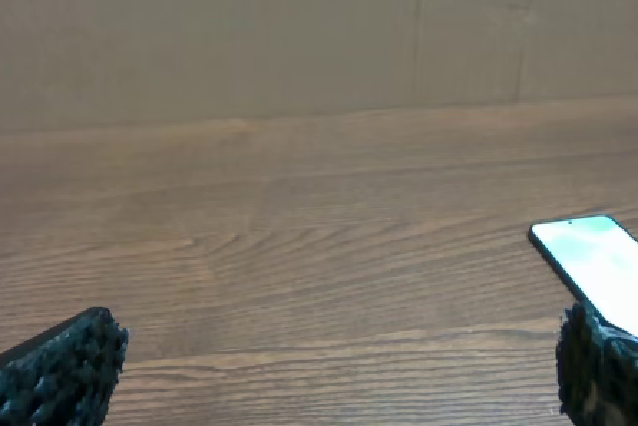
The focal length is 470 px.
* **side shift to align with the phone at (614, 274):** right: 19.3 cm
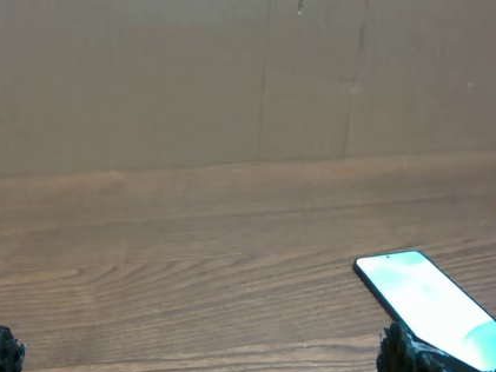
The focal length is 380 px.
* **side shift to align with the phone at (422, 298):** right: 19.2 cm
